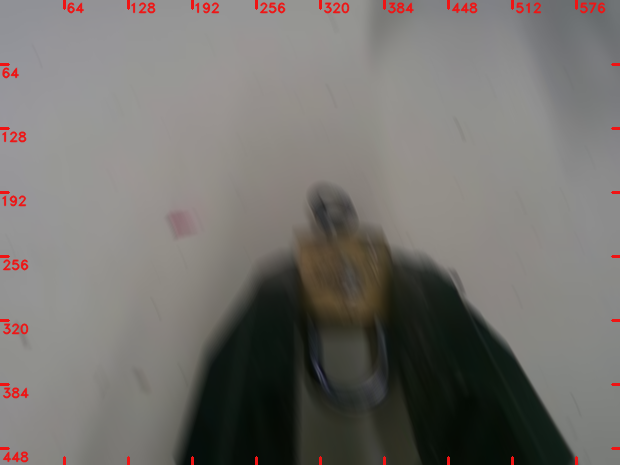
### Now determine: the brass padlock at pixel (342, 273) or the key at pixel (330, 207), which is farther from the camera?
key

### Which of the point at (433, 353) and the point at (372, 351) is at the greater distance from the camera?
point at (372, 351)

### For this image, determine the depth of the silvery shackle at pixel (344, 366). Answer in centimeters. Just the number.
9.0

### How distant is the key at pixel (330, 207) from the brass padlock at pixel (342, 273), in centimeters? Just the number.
2.9

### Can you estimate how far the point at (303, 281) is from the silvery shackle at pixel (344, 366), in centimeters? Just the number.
2.2

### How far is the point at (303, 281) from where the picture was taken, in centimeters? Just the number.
9.1

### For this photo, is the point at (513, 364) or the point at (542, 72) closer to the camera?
point at (513, 364)

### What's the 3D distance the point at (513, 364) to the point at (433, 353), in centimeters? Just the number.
1.3

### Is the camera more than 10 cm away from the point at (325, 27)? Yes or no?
Yes

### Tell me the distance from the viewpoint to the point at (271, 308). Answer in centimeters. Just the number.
7.2

